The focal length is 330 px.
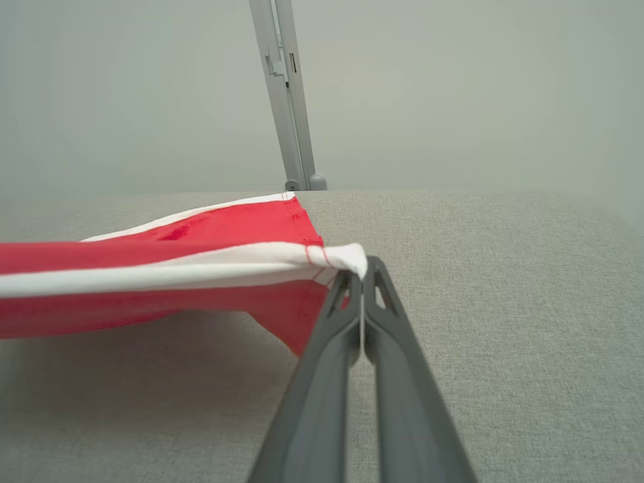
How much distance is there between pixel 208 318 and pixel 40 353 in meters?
0.137

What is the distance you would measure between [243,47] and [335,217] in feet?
1.526

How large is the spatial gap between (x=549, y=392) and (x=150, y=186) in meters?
0.945

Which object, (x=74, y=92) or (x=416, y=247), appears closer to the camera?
(x=416, y=247)

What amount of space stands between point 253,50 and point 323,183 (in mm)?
316

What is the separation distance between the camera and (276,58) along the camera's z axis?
663mm

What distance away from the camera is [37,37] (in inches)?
28.06

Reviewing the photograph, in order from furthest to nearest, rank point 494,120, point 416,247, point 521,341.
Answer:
point 494,120 > point 416,247 > point 521,341

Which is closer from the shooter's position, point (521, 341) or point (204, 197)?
point (521, 341)

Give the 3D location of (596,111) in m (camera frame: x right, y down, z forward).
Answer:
(0.547, -0.261, 0.602)

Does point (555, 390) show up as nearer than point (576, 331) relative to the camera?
Yes

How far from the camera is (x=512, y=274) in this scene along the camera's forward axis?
0.292m

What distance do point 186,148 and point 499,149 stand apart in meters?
0.716

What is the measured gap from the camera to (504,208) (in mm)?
386

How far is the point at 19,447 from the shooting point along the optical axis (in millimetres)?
226

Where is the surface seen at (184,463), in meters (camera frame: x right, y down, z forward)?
(-0.083, 0.134, 0.204)

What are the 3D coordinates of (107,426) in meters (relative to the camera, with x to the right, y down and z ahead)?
(-0.142, 0.123, 0.228)

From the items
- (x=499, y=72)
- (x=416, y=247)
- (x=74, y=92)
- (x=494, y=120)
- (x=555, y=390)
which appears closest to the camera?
(x=555, y=390)

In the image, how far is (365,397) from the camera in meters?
0.219

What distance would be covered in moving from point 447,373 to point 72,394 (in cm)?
27.0

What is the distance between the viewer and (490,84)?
2.024ft

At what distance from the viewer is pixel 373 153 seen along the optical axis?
0.751 meters

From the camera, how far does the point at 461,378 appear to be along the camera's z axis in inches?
8.65
